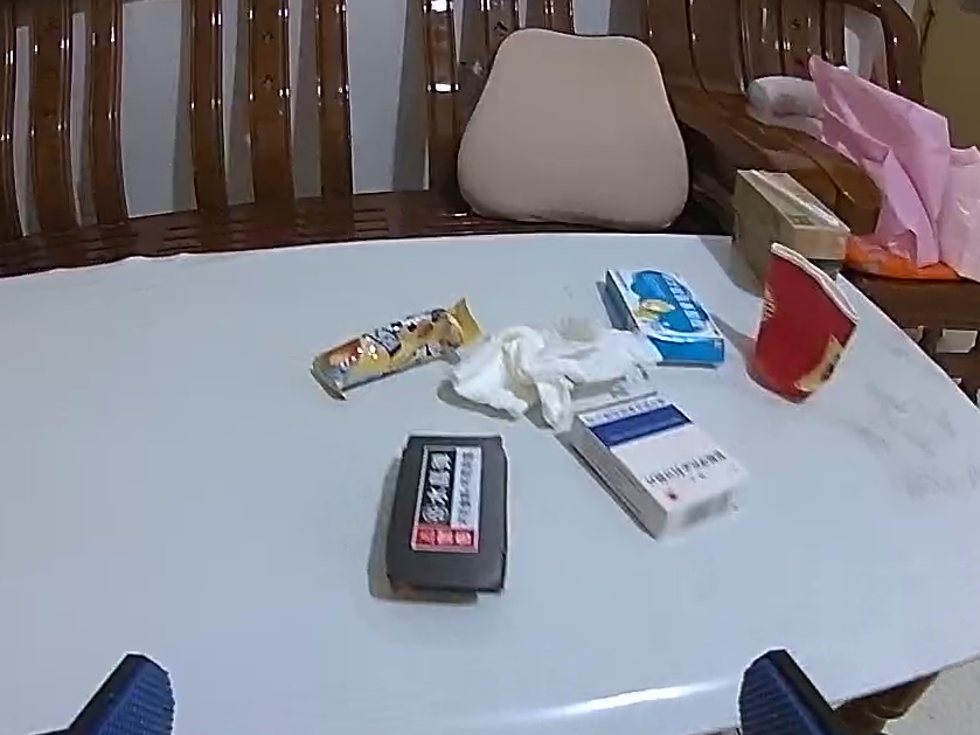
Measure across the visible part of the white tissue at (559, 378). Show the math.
Physical span ~ 10.4 cm
Opposite edges: (452, 378), (625, 378)
Span in the image = 625 - 452 = 173 px
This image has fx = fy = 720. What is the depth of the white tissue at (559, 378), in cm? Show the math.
Depth = focal length * physical span / span in the image = 720 * 10.4 / 173 = 43.3 cm
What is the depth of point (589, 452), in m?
0.379
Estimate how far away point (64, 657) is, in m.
0.280
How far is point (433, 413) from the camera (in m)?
0.420
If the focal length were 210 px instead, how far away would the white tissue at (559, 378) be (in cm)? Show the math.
Depth = focal length * physical span / span in the image = 210 * 10.4 / 173 = 12.6 cm
